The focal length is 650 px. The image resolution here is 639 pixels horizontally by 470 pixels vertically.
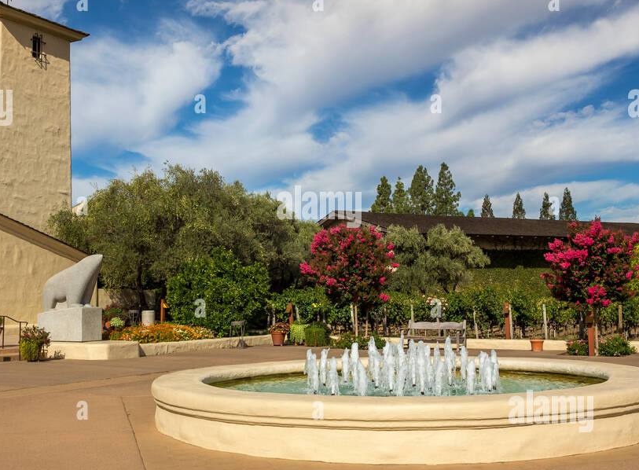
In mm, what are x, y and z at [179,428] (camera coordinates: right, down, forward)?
(-1477, 2047, 6863)

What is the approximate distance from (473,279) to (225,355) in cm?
2456

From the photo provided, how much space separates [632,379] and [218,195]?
2405 centimetres

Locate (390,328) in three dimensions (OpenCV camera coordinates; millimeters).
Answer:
(2747, 3655, 25298)

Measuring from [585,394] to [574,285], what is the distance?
50.7ft

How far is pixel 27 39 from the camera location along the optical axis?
109 feet

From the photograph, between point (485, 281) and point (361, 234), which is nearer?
point (361, 234)

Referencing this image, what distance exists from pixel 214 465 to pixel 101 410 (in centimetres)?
373

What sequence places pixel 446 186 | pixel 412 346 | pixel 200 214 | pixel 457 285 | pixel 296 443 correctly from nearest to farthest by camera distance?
pixel 296 443, pixel 412 346, pixel 200 214, pixel 457 285, pixel 446 186

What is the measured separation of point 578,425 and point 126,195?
2689 centimetres

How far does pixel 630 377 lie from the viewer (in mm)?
7531

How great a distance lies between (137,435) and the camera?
23.5 ft

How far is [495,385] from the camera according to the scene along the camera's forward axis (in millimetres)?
8888

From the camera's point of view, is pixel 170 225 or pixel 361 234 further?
pixel 170 225

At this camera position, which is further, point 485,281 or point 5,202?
point 485,281

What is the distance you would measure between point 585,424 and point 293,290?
66.4ft

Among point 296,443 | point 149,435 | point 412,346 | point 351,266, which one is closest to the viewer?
point 296,443

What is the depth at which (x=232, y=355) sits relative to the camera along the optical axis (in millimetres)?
18391

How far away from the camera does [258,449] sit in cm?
614

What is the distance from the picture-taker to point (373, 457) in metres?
5.79

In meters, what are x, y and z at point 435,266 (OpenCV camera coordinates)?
(6.68, 1.84, 37.48)

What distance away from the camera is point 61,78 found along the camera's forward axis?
3467 cm

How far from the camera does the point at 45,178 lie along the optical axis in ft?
108
